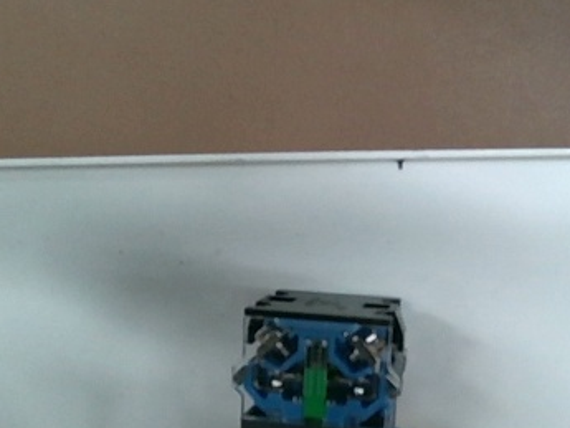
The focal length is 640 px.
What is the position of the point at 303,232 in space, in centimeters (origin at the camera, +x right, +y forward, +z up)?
(0.5, 17.2, -0.5)

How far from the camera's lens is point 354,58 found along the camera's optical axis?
36.4 centimetres

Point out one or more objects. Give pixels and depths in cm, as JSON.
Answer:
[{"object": "drawer", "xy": [42, 359], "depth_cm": 19.9}, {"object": "yellow button", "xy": [316, 427], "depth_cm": 14.3}]

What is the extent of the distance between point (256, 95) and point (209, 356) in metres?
0.223

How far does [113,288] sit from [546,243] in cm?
12.0

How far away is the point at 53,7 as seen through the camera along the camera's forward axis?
0.404m

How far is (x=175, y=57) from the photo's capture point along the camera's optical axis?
1.277 ft

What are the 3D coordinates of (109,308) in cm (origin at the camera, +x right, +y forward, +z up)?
(-5.0, 19.1, -2.8)

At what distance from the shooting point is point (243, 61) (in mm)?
380

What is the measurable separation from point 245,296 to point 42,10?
0.972ft

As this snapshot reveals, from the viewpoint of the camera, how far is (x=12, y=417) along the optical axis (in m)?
0.204

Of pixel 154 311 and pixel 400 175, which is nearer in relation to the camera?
pixel 400 175

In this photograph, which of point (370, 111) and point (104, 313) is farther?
point (370, 111)

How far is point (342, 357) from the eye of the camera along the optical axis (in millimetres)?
143

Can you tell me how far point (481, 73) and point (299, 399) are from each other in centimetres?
25.7

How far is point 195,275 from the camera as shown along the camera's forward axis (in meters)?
0.182

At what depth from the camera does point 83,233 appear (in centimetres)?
18.8

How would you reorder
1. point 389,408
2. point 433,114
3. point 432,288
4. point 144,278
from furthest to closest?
point 433,114 > point 144,278 > point 432,288 > point 389,408
